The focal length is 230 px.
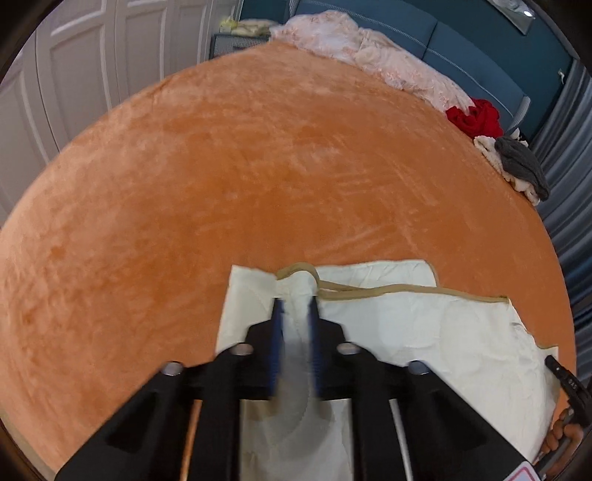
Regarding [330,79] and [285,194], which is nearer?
[285,194]

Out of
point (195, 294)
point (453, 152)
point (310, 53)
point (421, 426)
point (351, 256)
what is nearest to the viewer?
point (421, 426)

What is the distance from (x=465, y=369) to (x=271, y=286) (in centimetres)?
24.5

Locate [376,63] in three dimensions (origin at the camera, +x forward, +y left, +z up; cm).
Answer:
(80.0, -39.3, 91.7)

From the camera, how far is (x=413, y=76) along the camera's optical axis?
2.651ft

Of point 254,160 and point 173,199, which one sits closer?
point 173,199

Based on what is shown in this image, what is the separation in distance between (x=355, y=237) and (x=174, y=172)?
22.1 cm

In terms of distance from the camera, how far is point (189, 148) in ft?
0.83

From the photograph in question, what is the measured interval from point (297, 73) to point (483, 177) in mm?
674

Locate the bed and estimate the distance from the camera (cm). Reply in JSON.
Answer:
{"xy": [258, 177], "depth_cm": 25.7}

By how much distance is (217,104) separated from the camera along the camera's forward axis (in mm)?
330

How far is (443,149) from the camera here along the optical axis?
20.33 inches

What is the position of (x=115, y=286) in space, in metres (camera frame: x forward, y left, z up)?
(0.148, 0.154, -0.032)

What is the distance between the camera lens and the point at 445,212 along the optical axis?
33.6cm

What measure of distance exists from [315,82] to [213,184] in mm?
507

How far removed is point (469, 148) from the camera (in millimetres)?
669

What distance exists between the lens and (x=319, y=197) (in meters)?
0.27

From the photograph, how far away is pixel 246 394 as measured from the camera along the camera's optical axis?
66 millimetres
